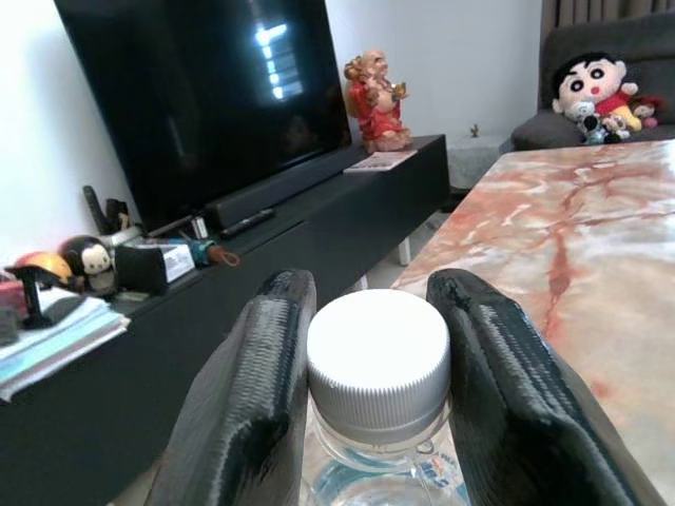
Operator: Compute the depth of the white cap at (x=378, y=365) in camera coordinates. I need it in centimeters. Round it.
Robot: 7 centimeters
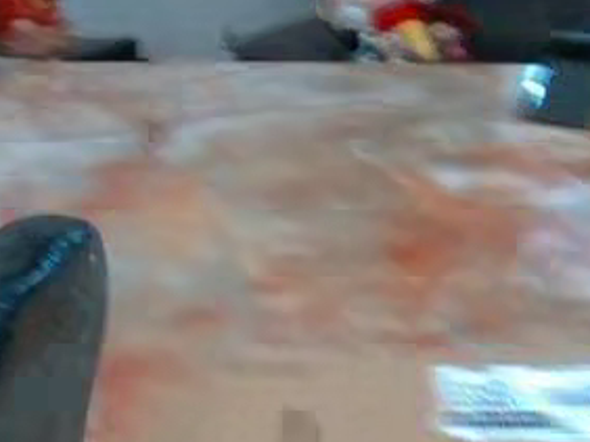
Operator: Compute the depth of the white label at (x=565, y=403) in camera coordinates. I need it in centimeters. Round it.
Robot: 31 centimeters
